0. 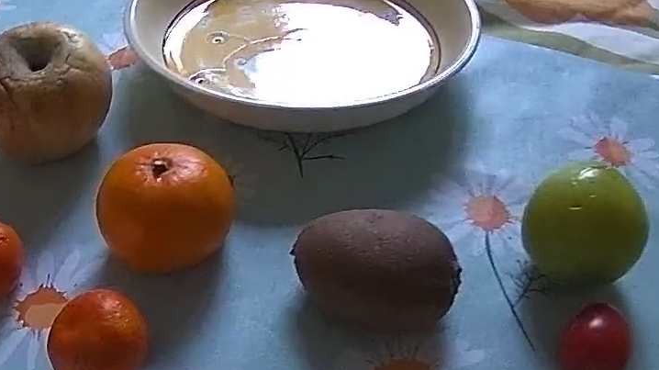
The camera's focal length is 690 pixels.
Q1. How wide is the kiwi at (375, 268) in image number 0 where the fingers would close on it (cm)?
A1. 6.5 centimetres.

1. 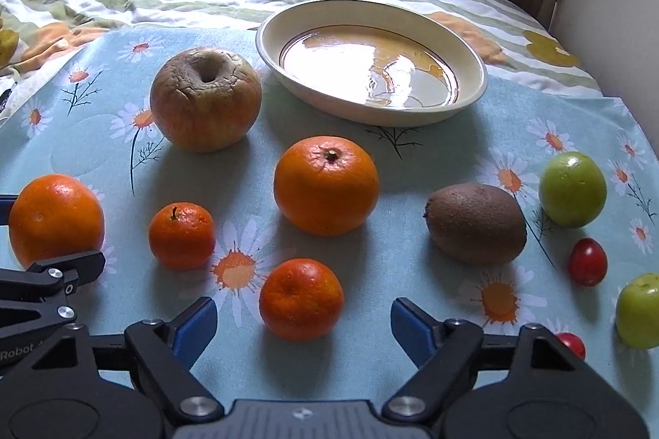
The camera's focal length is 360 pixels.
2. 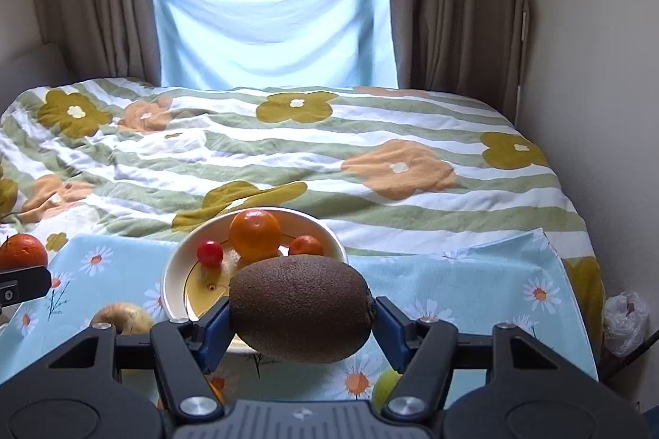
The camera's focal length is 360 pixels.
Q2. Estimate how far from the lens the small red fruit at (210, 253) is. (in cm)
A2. 39.3 centimetres.

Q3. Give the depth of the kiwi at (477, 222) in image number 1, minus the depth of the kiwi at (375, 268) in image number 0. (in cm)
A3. -7.8 centimetres.

